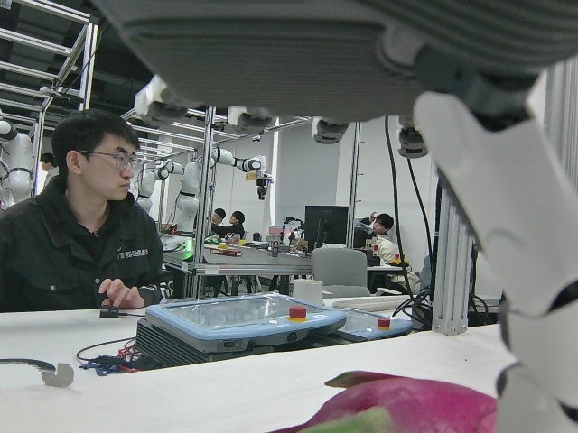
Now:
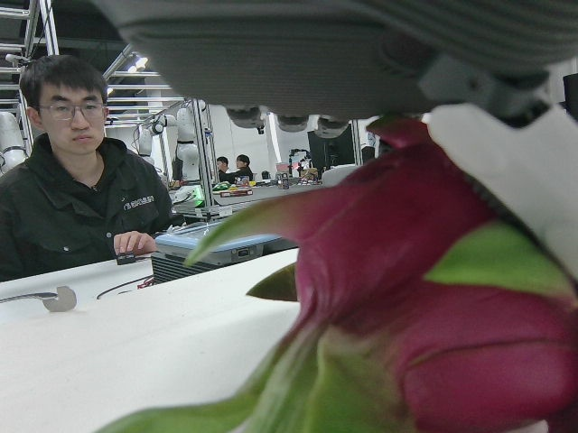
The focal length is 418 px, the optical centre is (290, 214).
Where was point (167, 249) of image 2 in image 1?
[155, 321]
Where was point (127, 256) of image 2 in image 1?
[111, 310]
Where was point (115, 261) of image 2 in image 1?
[98, 311]
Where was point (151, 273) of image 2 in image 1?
[133, 336]
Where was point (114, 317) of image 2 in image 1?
[106, 404]
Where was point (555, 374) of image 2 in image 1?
out of view
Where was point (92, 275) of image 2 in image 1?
[74, 324]
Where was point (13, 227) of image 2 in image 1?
[7, 258]
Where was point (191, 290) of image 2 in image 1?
[179, 385]
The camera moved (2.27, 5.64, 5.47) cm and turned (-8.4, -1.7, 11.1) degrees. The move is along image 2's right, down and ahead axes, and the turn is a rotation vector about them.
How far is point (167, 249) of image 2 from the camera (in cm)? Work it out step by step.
Match in image 1: (155, 321)
Lens distortion: small
With the camera's turn undone = (155, 321) rotated by (8.4, 1.7, -11.1) degrees = (189, 279)
Shift in y = 279 − 249 = 30 px
Pixels from centre = 279 − 214 = 65 px
Depth = (focal length × move down − pixels from centre × move ahead) / shift = (418 × 5.64 − 65 × 5.47) / 30 = (2357.52 − 355.55) / 30 = 2001.97 / 30 = 66.7 cm
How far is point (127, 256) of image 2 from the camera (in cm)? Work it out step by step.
Match in image 1: (111, 310)
Lens distortion: small
With the camera's turn undone = (111, 310) rotated by (8.4, 1.7, -11.1) degrees = (145, 277)
Shift in y = 277 − 256 = 21 px
Pixels from centre = 277 − 214 = 63 px
Depth = (focal length × move down − pixels from centre × move ahead) / shift = (418 × 5.64 − 63 × 5.47) / 21 = (2357.52 − 344.61) / 21 = 2012.91 / 21 = 95.9 cm
